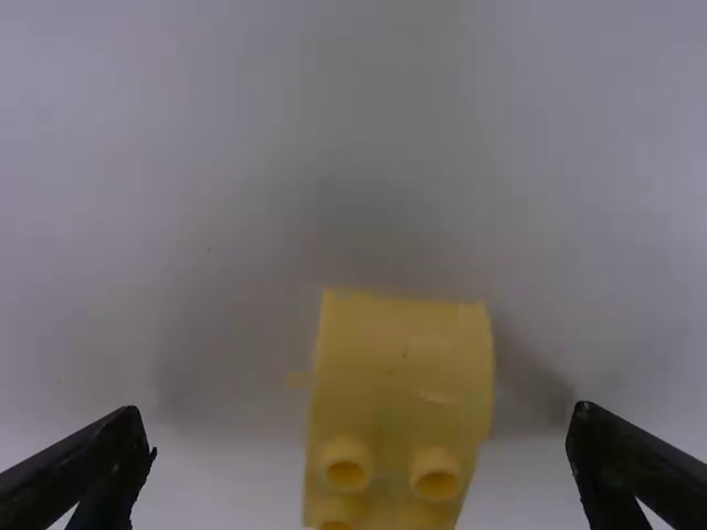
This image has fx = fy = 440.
To face the yellow block seen at [403, 391] head-on, the arm should shift in its camera frame up.
To line the gripper up with the yellow block seen at [403, 391], it needs to move 8 millimetres to the right.
